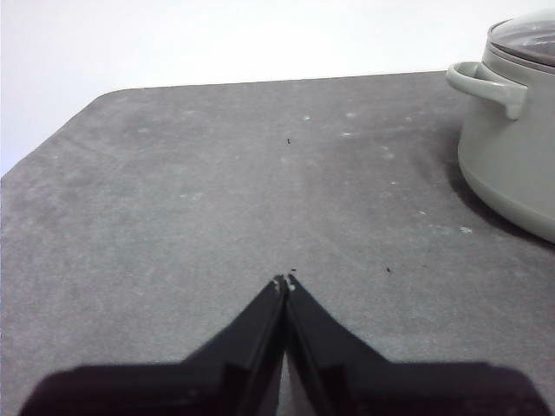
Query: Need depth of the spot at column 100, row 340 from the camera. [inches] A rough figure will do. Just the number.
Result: 11
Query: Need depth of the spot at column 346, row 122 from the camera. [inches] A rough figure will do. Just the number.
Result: 22
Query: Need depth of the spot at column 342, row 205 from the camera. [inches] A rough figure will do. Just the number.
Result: 15
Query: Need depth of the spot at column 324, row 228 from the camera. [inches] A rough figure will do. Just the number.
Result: 14
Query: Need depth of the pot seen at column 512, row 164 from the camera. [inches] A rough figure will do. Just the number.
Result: 12
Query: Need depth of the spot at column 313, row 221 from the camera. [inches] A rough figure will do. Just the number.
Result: 14
